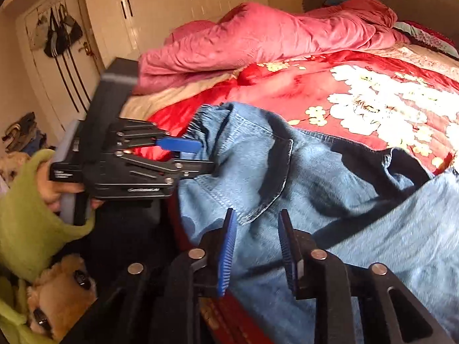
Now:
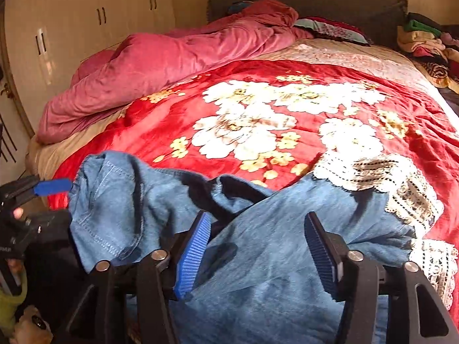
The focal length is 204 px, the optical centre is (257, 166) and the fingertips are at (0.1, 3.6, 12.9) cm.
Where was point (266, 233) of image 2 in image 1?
[440, 211]
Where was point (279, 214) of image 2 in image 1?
[447, 196]
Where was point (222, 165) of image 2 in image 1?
[368, 142]
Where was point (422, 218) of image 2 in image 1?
out of view
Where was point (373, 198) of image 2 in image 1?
out of view
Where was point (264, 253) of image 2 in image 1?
[436, 232]
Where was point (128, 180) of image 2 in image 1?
[264, 136]
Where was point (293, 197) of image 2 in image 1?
[452, 184]
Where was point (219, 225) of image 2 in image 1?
[385, 199]
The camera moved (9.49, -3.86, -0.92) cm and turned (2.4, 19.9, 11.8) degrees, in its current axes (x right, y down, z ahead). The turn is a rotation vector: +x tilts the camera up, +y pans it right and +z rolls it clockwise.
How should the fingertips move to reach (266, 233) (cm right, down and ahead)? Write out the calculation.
In image 1: (440, 211)
Lens distortion: too large to triangulate
Depth ~ 16.8 cm
Right of the camera ~ 0.8 cm
Down from the camera ~ 5.7 cm
From the fingertips = (right, down, depth) - fingertips = (0.8, 5.7, 16.8) - (0.1, 3.6, 12.9) = (0.7, 2.1, 3.9) cm
Is that point where the fingertips would close? no
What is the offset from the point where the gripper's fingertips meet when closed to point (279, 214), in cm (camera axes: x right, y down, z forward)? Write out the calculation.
In image 1: (447, 196)
Lens distortion: too large to triangulate
Depth ~ 17.8 cm
Right of the camera = (x - centre x) * depth / focal length = (279 - 257) * 17.8 / 204 = 1.9 cm
Down from the camera = (y - centre y) * depth / focal length = (214 - 166) * 17.8 / 204 = 4.2 cm
From the fingertips = (right, down, depth) - fingertips = (1.9, 4.2, 17.8) - (0.1, 3.6, 12.9) = (1.8, 0.6, 4.9) cm
Is that point where the fingertips would close? no
